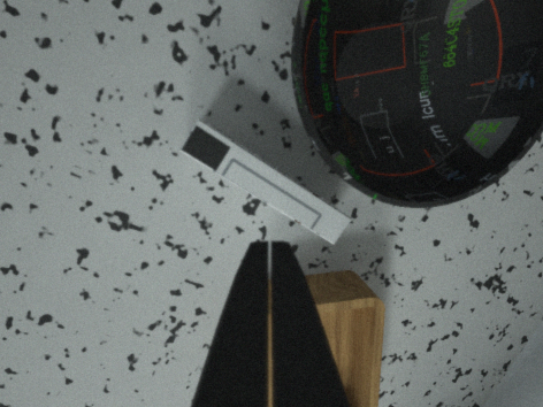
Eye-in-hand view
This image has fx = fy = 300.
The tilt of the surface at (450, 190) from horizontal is 81 degrees.
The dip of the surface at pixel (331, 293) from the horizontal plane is 90 degrees.
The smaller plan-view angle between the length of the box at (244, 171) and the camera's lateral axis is 34 degrees.
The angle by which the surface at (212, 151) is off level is 0 degrees.
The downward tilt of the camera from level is 73 degrees.
